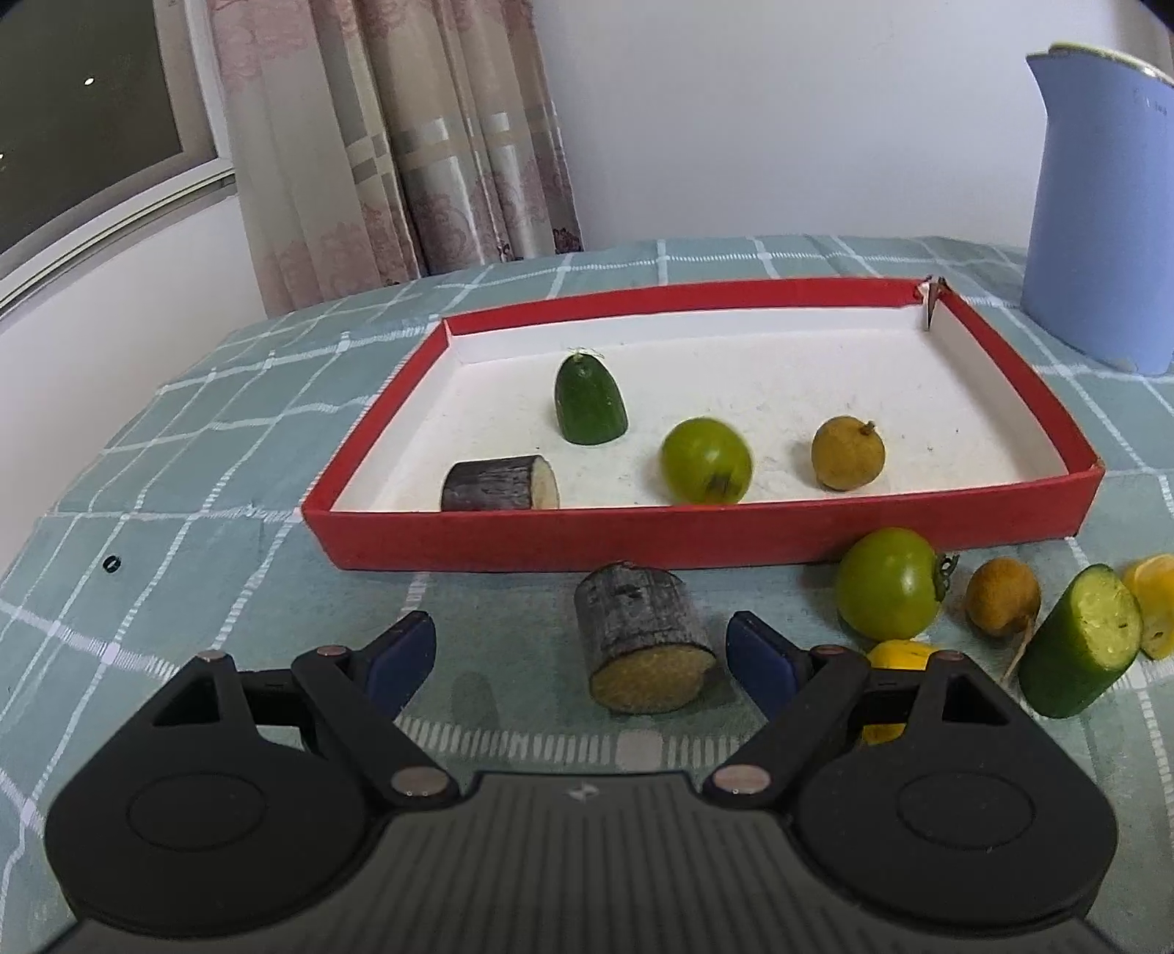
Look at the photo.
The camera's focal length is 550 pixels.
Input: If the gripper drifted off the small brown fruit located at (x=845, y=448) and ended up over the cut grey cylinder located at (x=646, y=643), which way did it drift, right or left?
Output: Left.
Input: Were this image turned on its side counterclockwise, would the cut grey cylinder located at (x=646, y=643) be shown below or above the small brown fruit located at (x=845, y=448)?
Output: Below.
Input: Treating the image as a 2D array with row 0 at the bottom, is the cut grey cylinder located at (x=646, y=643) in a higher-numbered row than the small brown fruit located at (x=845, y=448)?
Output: No.
